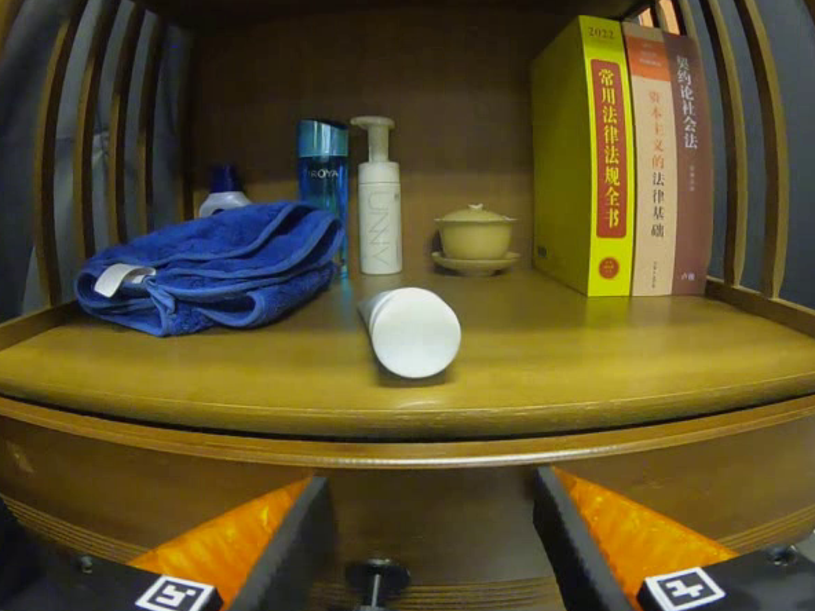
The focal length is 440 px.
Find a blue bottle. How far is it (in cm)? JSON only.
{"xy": [322, 169], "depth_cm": 41.4}
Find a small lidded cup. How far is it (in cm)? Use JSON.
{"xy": [478, 236], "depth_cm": 42.0}
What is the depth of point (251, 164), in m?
0.454
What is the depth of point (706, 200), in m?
0.320
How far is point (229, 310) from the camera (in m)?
0.258
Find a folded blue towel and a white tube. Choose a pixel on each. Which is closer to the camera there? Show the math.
Folded blue towel: at (212, 267), depth ≈ 25.6 cm
White tube: at (410, 329), depth ≈ 17.8 cm
Depths: 17.8 < 25.6
Closer: white tube
